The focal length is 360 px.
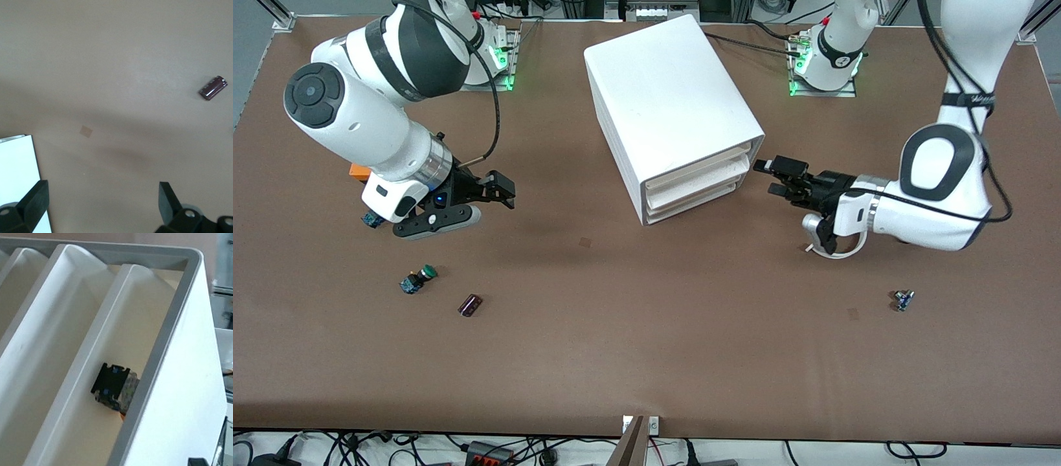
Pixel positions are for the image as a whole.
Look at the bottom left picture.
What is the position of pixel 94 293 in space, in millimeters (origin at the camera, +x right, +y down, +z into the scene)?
(-23, -60, 375)

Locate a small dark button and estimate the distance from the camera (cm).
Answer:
(116, 387), 32.0 cm

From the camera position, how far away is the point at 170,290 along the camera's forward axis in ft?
1.127

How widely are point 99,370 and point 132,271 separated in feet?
0.324

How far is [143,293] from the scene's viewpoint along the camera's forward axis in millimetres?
346

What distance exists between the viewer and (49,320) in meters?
0.347

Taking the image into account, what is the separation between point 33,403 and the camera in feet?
1.063

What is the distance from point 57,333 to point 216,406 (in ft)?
0.856

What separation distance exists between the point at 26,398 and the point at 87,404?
58 millimetres

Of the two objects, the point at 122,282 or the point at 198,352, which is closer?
the point at 122,282

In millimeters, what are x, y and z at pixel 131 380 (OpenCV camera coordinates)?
(13, 28, 321)

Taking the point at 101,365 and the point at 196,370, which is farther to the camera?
the point at 196,370

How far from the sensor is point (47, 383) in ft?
1.091

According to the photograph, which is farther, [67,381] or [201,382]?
[201,382]

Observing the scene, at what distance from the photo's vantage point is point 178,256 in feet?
1.030

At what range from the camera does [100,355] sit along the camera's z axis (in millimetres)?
321

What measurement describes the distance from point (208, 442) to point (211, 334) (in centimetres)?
18.4

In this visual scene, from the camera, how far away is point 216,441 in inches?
21.80
